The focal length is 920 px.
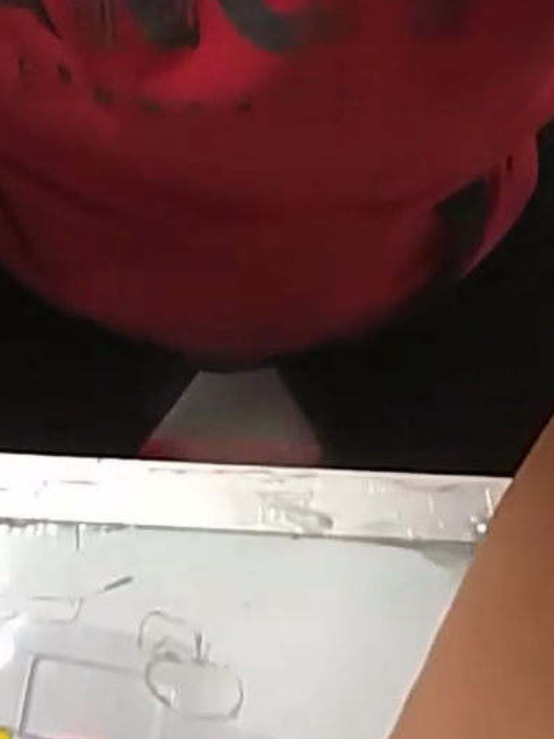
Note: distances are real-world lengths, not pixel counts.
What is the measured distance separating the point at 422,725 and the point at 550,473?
0.075 m

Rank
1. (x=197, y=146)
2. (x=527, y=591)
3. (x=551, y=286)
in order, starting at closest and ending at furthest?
(x=527, y=591)
(x=197, y=146)
(x=551, y=286)

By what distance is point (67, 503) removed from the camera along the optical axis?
340mm

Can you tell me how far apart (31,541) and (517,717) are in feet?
0.587

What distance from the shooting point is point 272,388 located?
567mm

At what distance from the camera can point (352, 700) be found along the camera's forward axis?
0.329m

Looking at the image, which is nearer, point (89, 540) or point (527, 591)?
point (527, 591)

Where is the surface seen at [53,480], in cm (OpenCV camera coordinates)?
(-8.5, 4.2, 34.2)

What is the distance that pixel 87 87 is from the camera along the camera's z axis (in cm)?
25.0

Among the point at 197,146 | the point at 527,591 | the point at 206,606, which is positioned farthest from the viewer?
the point at 206,606

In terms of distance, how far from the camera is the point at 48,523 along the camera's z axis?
0.337 meters

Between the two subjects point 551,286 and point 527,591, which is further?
point 551,286

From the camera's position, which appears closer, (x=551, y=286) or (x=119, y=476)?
(x=119, y=476)

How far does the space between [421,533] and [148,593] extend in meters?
0.103

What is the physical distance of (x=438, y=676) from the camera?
256 mm

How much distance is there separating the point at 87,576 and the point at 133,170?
0.484 feet

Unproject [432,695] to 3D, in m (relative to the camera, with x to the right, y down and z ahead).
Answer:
(0.041, 0.087, 0.255)

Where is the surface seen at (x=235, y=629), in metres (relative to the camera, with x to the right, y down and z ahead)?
(-0.016, 0.093, 0.333)

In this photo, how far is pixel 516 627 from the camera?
0.244 m

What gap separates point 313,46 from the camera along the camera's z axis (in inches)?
9.16

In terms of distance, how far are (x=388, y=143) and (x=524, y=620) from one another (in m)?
0.134

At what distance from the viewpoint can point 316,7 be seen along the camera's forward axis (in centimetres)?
22.4

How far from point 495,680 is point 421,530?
0.351 ft
